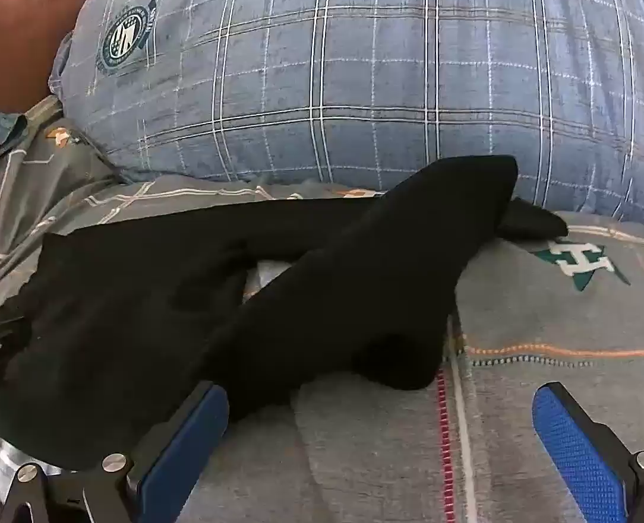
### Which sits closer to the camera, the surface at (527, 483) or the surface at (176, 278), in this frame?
surface at (527, 483)

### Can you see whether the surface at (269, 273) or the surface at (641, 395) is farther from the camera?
surface at (269, 273)

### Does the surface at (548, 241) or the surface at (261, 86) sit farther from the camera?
surface at (261, 86)

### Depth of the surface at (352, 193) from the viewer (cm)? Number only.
46.8

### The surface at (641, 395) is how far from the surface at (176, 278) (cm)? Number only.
35.6

